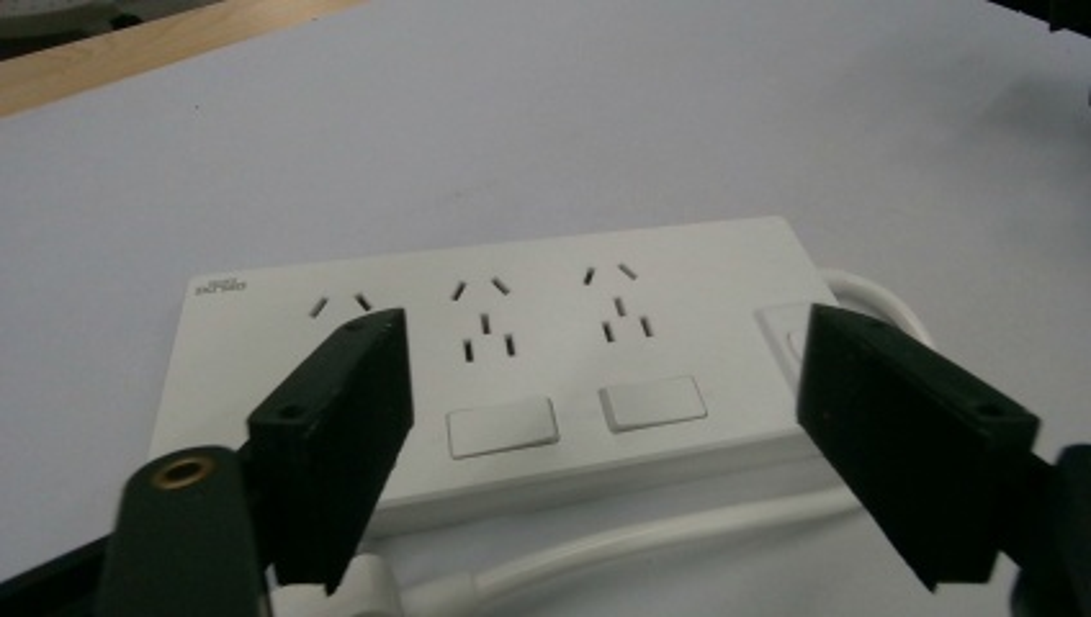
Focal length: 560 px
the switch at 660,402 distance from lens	16.1 cm.
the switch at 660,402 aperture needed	1.4 cm.
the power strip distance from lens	17.1 cm.
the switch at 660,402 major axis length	2.9 cm.
